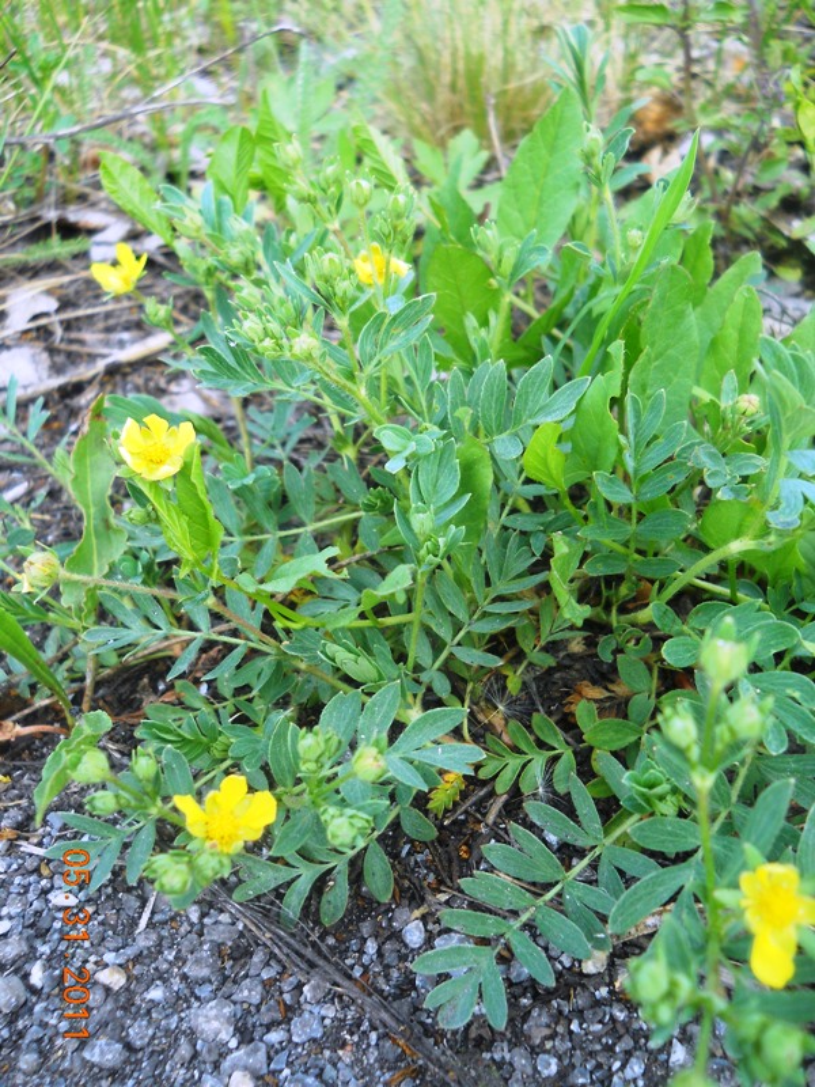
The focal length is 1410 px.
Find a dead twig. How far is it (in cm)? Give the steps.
Pixel: (99, 367)
Endpoints: (18, 400), (171, 337)
Size in pixels = √((171 − 18)² + (400 − 337)²) = 165 px
Physical size ≈ 4.7 cm
Distance from the camera = focal length × physical size ÷ size in pixels = 1410 × 4.7 ÷ 165 = 40.2 cm
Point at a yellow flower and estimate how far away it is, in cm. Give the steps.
Pixel: (228, 814)
Endpoints: (186, 820), (276, 809)
Size in pixels = √((276 − 186)² + (820 − 809)²) = 91 px
Physical size ≈ 1.6 cm
Distance from the camera = focal length × physical size ÷ size in pixels = 1410 × 1.6 ÷ 91 = 24.8 cm
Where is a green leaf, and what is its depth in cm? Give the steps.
Pixel: (645, 249)
Endpoints: (580, 374), (697, 132)
Size in pixels = √((697 − 580)² + (374 − 132)²) = 269 px
Physical size ≈ 5.2 cm
Distance from the camera = focal length × physical size ÷ size in pixels = 1410 × 5.2 ÷ 269 = 27.3 cm
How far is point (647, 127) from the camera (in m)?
0.476
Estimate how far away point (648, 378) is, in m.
0.292
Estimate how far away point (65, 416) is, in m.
0.385
